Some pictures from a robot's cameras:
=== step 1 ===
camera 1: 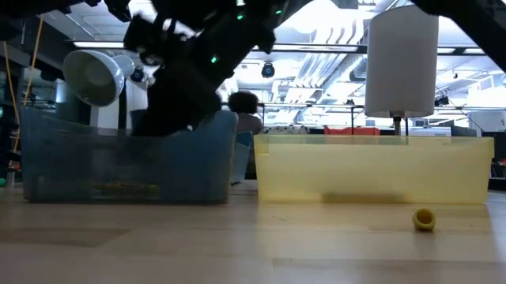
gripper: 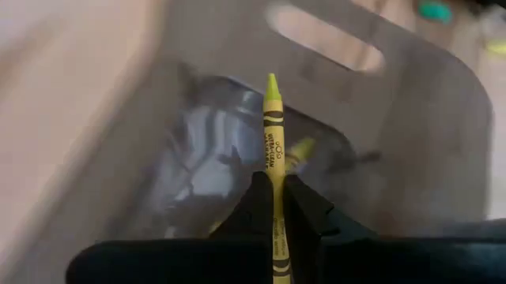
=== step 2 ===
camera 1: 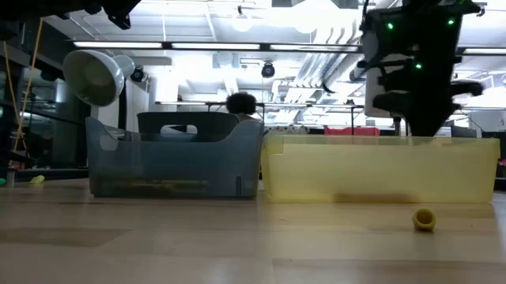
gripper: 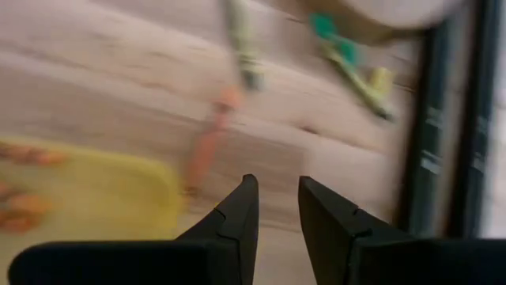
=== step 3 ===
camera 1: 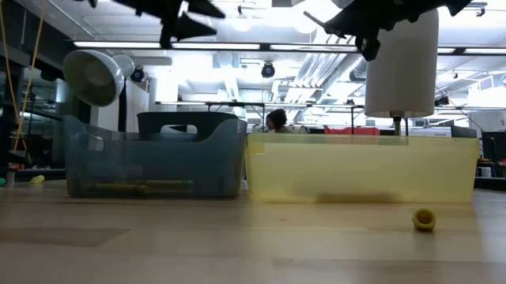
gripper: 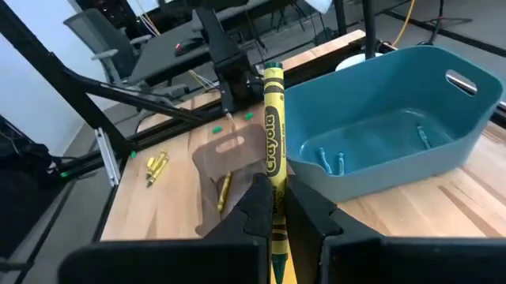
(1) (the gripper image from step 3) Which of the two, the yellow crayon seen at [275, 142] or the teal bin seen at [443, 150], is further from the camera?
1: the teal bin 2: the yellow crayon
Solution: 1
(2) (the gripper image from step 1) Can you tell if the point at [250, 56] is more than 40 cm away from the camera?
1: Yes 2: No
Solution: 2
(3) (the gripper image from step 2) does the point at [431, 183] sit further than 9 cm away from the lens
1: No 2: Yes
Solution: 2
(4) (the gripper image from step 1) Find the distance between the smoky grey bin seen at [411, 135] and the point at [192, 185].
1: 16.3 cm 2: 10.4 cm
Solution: 1
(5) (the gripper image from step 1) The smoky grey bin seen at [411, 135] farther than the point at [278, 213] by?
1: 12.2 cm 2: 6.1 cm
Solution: 1
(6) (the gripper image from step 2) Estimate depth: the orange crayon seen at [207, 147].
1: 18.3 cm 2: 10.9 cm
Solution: 1
